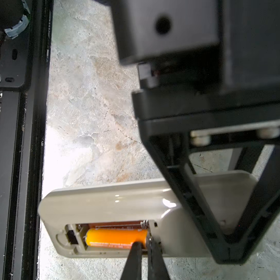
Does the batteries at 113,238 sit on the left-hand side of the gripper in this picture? Yes.
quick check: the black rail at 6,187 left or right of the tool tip left
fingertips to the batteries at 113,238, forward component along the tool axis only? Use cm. 1
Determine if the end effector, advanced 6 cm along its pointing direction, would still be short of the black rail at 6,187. Yes.
